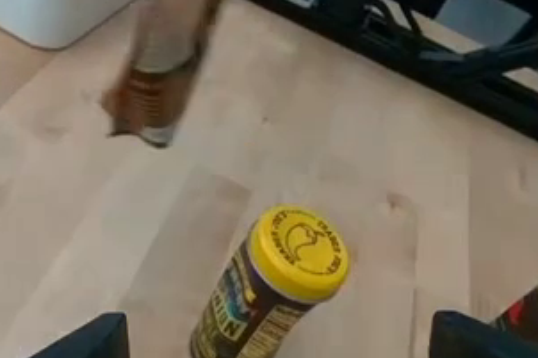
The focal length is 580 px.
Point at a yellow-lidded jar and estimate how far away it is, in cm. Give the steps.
Position in the image: (268, 296)
Opposite edges: (226, 267), (294, 324)
Size in the image = √((294 − 226)² + (324 − 267)²) = 89 px
Actual size ≈ 4.4 cm
Depth = focal length × actual size / size in the image = 580 × 4.4 / 89 = 28.7 cm
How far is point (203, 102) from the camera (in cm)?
49.0
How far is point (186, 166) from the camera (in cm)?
43.4
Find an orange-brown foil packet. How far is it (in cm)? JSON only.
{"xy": [154, 63], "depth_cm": 25.9}
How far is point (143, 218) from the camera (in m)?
0.389
